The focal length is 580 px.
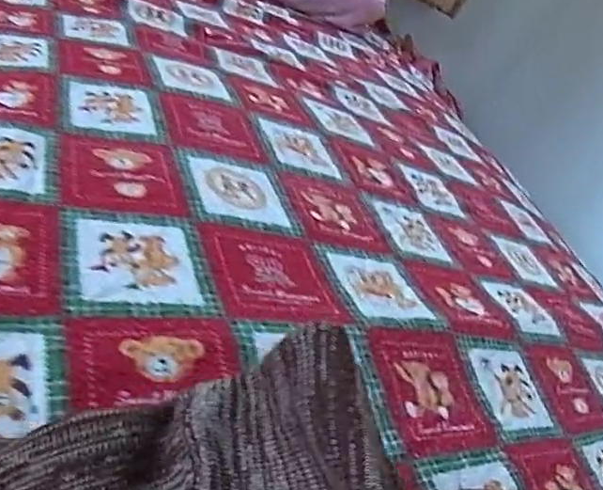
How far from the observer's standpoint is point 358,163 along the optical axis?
57.3cm

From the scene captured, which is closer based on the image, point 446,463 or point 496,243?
point 446,463

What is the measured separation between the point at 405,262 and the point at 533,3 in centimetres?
161.4

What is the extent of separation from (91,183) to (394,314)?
0.221 metres

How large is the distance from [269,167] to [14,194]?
22.0 centimetres

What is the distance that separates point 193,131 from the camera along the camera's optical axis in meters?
0.462

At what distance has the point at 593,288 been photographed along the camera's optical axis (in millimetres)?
690

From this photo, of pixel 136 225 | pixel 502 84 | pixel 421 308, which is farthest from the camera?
pixel 502 84

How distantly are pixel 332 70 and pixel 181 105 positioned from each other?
0.381 m

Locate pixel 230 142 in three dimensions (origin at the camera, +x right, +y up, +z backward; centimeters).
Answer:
(-6.0, 8.7, -47.5)

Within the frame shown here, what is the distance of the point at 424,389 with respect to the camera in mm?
346

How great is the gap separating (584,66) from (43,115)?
1.752 metres

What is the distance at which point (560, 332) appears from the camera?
1.670 feet

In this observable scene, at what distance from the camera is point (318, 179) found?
0.505m

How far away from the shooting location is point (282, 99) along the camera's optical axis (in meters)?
0.611

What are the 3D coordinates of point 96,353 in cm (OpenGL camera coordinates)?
(-9.5, -4.5, -24.8)

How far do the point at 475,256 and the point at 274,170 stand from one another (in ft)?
0.733

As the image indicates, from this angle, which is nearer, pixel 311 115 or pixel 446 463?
pixel 446 463

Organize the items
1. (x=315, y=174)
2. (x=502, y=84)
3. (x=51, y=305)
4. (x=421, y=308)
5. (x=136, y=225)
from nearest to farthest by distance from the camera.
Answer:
1. (x=51, y=305)
2. (x=136, y=225)
3. (x=421, y=308)
4. (x=315, y=174)
5. (x=502, y=84)

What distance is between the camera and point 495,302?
0.488m

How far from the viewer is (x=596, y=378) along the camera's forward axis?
1.605ft

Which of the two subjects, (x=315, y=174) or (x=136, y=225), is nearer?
(x=136, y=225)

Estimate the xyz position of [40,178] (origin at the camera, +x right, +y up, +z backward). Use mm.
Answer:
(-160, 48, -330)
